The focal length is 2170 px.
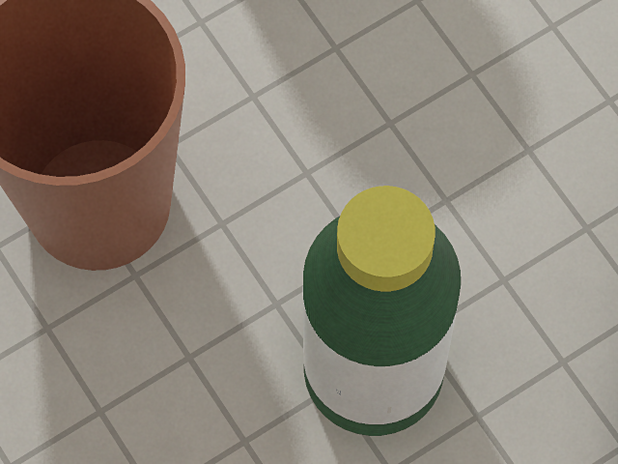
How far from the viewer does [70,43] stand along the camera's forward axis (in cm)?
75.9

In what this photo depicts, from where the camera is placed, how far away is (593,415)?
78.5 centimetres

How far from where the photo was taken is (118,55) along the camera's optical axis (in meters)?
0.763

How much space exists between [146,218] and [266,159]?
7.1 cm

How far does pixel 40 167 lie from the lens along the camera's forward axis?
0.812 meters

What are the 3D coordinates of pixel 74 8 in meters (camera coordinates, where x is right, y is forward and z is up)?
(-0.080, 0.740, 0.076)

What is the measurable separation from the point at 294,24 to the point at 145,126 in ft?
0.273

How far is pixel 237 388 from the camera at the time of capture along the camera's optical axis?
31.06 inches

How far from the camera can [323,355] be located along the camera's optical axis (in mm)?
722

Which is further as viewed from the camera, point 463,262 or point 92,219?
point 463,262

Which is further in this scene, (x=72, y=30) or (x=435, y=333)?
(x=72, y=30)

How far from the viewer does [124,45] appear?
2.476 ft

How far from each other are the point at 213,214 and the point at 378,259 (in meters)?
0.164

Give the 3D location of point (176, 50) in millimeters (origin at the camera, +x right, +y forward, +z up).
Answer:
(-44, 716, 60)

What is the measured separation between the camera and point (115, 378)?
0.790 m

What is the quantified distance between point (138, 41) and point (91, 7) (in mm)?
20

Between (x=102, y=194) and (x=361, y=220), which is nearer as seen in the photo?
(x=361, y=220)
